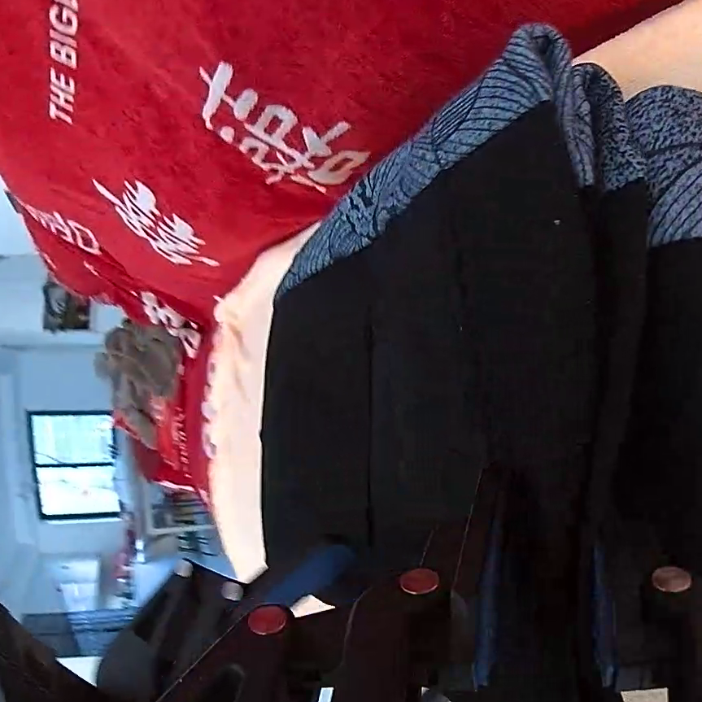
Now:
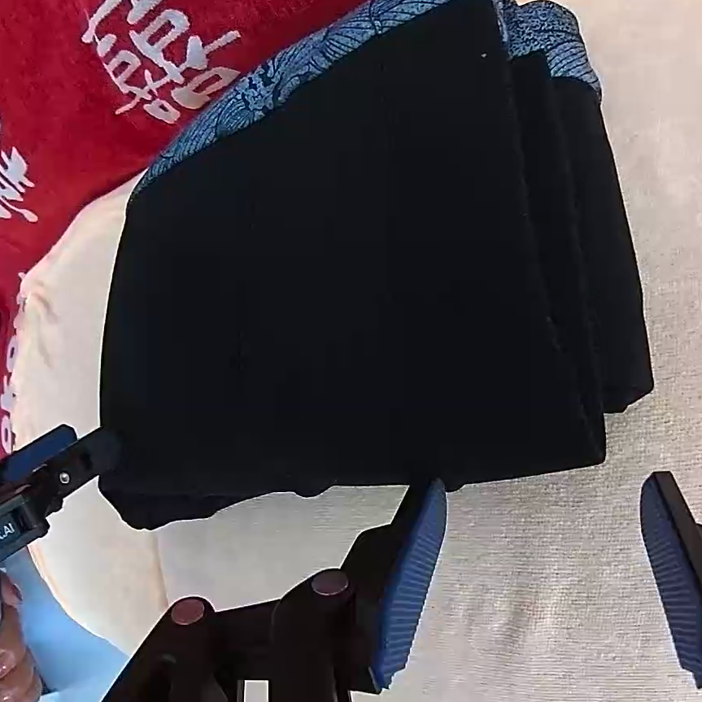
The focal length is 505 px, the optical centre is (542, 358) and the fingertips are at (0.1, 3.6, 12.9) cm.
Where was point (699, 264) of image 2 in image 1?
out of view
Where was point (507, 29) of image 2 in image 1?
[593, 151]
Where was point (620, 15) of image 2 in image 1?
out of view
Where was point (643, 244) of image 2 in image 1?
out of view
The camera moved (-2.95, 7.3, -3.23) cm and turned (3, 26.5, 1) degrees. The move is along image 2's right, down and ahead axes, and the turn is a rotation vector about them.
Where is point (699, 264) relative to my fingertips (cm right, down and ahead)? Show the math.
Match in image 1: out of view, so can't triangulate
Depth ~ 16.7 cm
Right of the camera ~ 5.4 cm
Down from the camera ~ -3.3 cm
Offset = (right, down, depth) - fingertips = (5.4, -3.3, 16.7) - (0.1, 3.6, 12.9) = (5.3, -6.9, 3.8) cm
Between the fingers? no
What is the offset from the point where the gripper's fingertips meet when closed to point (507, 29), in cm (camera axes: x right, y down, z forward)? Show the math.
Match in image 1: (593, 151)
Lens distortion: too large to triangulate
Depth ~ 15.1 cm
Right of the camera ~ -1.3 cm
Down from the camera ~ -11.7 cm
Offset = (right, down, depth) - fingertips = (-1.3, -11.7, 15.1) - (0.1, 3.6, 12.9) = (-1.4, -15.3, 2.2) cm
Between the fingers? no
